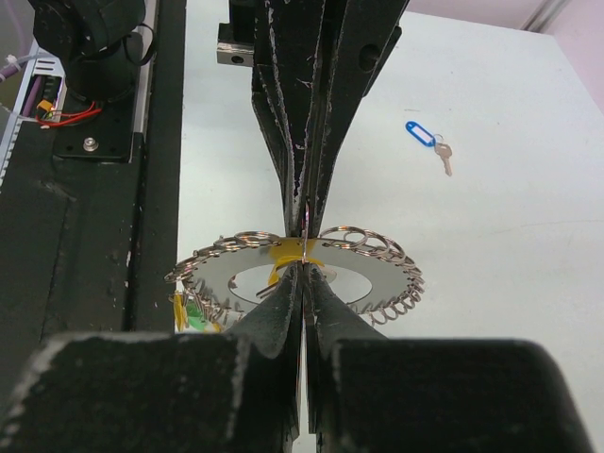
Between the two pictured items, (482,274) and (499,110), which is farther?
(499,110)

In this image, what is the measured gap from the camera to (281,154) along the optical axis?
0.547ft

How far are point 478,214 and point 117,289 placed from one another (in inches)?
16.43

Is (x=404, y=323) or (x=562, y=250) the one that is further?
(x=562, y=250)

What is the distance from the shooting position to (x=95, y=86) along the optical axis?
38.2 cm

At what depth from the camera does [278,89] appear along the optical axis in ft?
0.454

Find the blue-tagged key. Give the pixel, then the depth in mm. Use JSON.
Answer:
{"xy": [422, 135], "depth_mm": 513}

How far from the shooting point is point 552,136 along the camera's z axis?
0.583m

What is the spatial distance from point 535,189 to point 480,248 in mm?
155

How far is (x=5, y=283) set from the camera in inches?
11.86

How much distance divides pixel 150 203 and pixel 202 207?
0.170 ft

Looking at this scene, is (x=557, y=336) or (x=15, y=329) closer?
(x=15, y=329)

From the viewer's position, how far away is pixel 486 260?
438 mm

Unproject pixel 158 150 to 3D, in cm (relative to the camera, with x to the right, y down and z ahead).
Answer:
(-16.3, -8.7, 40.5)

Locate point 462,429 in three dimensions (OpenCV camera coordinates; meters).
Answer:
(0.013, 0.016, 0.030)

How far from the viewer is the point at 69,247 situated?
0.327 meters

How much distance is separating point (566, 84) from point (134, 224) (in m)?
0.756

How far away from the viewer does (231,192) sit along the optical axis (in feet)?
1.307
